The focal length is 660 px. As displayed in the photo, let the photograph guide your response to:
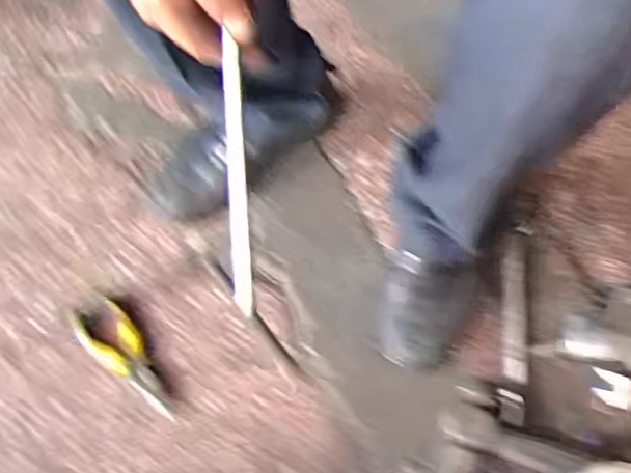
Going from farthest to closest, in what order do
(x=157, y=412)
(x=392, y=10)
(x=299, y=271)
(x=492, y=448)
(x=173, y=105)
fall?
(x=392, y=10) → (x=173, y=105) → (x=299, y=271) → (x=157, y=412) → (x=492, y=448)

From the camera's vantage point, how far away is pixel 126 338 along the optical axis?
721 millimetres

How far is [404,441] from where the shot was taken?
0.72 meters

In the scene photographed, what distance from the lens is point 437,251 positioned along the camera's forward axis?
2.281ft

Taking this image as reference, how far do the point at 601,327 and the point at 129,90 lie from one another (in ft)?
2.27

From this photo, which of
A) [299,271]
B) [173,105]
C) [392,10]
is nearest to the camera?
[299,271]

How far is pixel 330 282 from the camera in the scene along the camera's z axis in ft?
2.55

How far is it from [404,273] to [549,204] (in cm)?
25.4

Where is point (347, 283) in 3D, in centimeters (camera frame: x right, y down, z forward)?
(3.9, 5.4, 78.6)

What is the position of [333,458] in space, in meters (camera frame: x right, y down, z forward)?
(0.021, 0.221, 0.689)

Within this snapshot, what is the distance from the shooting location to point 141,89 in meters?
0.94

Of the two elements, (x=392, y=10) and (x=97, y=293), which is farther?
(x=392, y=10)

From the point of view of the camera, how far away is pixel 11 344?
0.74 meters

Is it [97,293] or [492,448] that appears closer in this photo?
[492,448]

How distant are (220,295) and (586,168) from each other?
504 millimetres

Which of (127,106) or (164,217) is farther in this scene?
(127,106)

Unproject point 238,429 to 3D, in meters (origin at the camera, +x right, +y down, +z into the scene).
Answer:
(-0.073, 0.187, 0.682)

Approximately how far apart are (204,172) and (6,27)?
453 millimetres

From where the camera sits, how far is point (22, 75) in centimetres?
97.6

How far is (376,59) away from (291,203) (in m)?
0.31

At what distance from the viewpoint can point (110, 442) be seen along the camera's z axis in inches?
27.02

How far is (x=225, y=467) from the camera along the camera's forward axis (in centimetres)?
67.0

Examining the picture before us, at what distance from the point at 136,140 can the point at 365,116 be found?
0.997 ft
